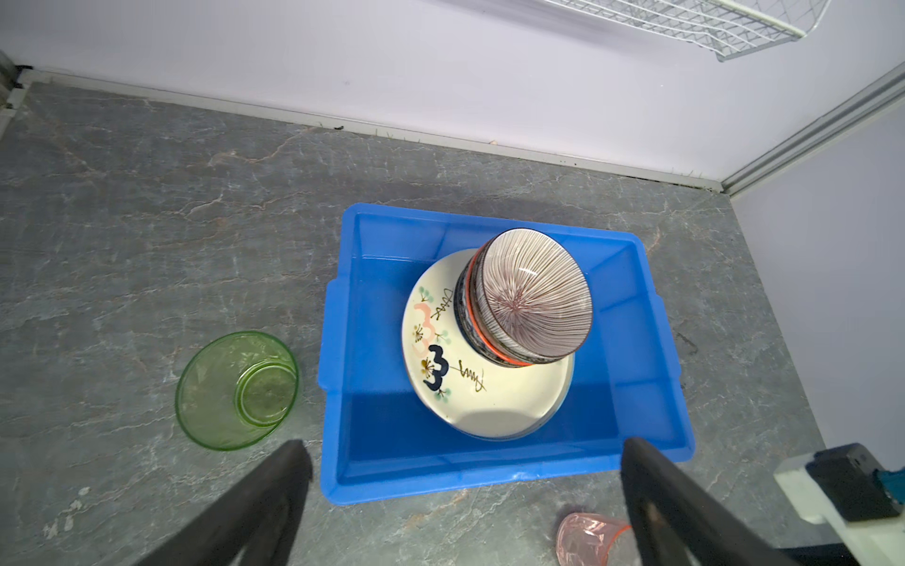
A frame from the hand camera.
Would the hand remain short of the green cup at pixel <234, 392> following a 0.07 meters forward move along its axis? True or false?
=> True
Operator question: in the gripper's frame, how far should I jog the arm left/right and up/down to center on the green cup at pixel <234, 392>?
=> Shift 0.222 meters to the left and 0.151 meters down.
